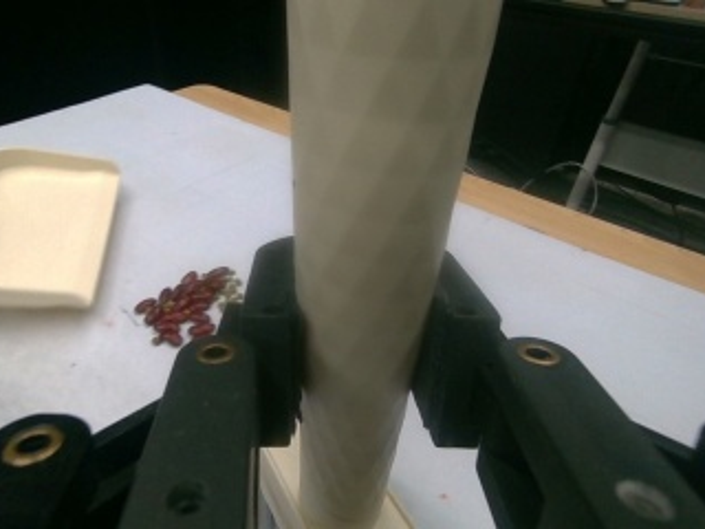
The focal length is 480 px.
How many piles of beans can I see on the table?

There is one pile of beans.

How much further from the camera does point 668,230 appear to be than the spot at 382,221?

about 63.7 in

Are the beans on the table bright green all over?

No, mostly dark red.

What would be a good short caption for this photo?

Gripper holding a pale cylinder over a white table

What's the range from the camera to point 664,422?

about 11.1 in

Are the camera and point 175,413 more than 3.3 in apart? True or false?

false

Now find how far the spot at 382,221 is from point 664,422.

about 11.5 in

